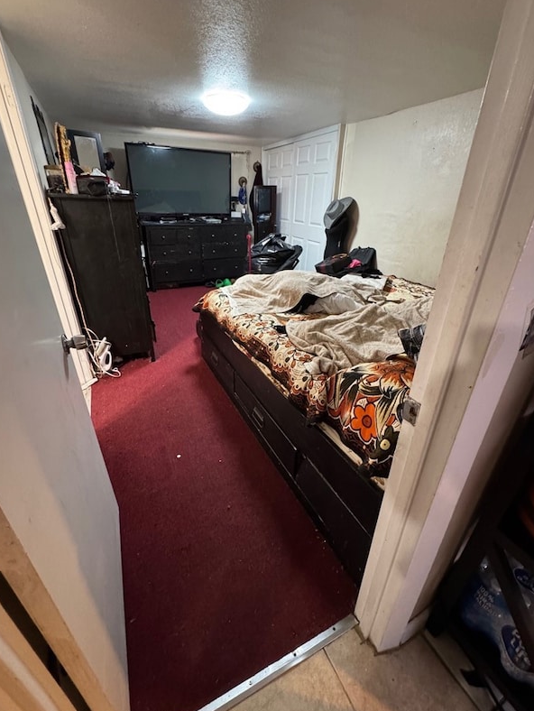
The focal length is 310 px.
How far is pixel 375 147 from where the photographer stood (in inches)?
125

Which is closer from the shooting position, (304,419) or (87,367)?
(304,419)

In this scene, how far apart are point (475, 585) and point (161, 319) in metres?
3.10

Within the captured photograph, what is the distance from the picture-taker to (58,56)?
1826 mm

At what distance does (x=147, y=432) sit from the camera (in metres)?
1.77

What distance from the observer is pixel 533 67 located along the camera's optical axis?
1.24ft

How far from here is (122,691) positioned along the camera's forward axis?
787 mm

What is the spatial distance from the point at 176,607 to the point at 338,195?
13.4 feet

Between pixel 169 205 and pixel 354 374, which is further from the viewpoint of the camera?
pixel 169 205

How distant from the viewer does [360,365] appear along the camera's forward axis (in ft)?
3.79

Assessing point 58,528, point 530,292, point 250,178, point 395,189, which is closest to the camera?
point 530,292

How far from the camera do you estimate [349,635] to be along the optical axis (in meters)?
0.98

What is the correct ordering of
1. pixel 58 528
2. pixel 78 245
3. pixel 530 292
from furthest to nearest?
pixel 78 245 → pixel 58 528 → pixel 530 292

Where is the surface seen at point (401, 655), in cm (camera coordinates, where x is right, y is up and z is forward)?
(40, -90, 95)

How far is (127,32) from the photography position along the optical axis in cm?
157

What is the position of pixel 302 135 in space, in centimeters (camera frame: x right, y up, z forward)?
(46, 288, 398)

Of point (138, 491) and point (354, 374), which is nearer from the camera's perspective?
point (354, 374)

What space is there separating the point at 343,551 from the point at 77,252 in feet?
7.27

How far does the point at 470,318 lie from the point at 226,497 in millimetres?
1272

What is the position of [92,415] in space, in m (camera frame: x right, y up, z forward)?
(-1.07, -0.37, 1.87)

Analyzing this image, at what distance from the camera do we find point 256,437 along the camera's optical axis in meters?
1.75

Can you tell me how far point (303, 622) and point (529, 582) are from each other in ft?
2.23

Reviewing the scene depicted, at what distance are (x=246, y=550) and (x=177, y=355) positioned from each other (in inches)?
66.7
